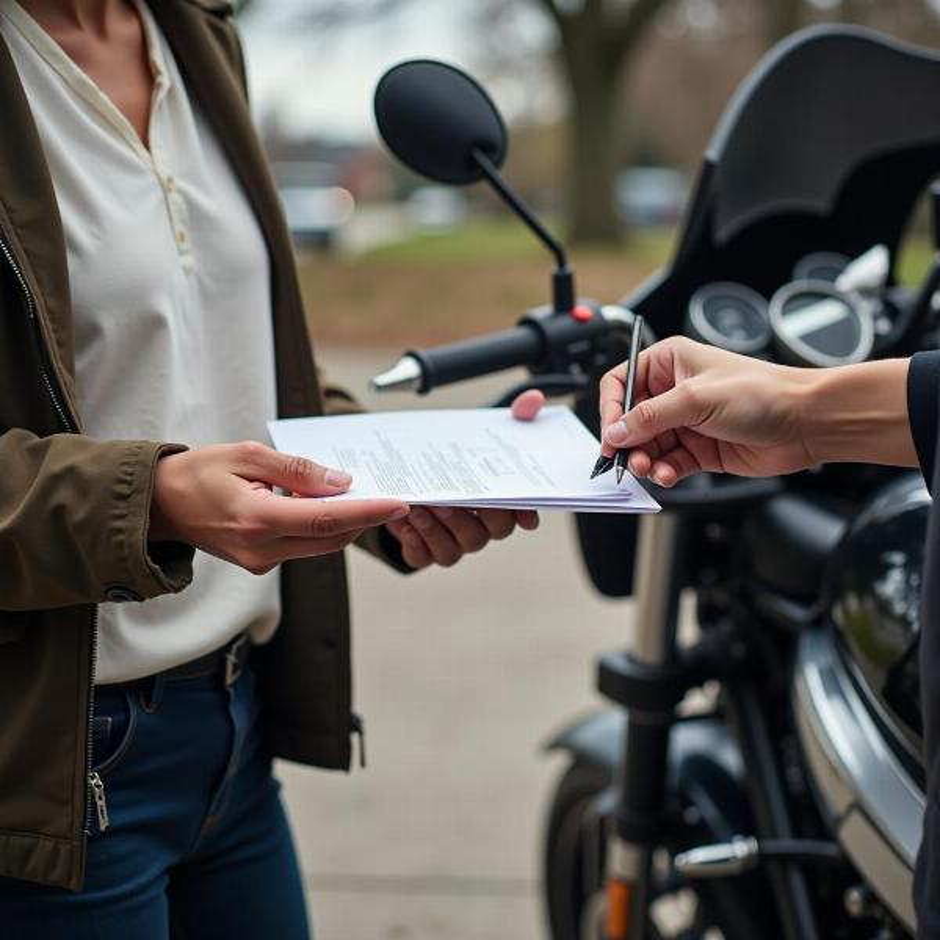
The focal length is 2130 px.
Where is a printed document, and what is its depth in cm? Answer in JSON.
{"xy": [466, 459], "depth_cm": 157.1}
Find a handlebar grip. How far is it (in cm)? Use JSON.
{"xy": [480, 356], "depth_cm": 176.5}
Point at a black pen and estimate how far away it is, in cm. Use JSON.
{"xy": [630, 390], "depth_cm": 153.5}
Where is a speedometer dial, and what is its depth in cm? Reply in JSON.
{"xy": [820, 325], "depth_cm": 188.5}
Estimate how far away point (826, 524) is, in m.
1.904
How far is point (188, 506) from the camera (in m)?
1.455
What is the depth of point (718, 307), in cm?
191.9
